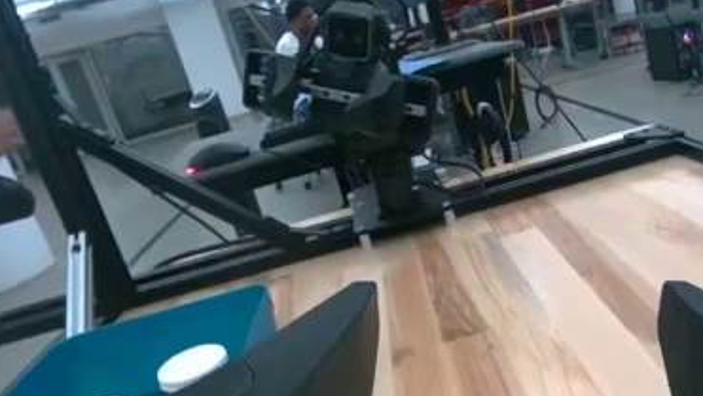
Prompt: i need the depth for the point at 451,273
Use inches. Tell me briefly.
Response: About 21.3 inches.

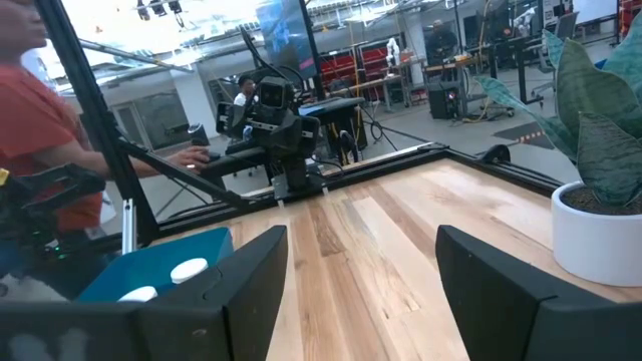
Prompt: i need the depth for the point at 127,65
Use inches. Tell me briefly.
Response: About 135.7 inches.

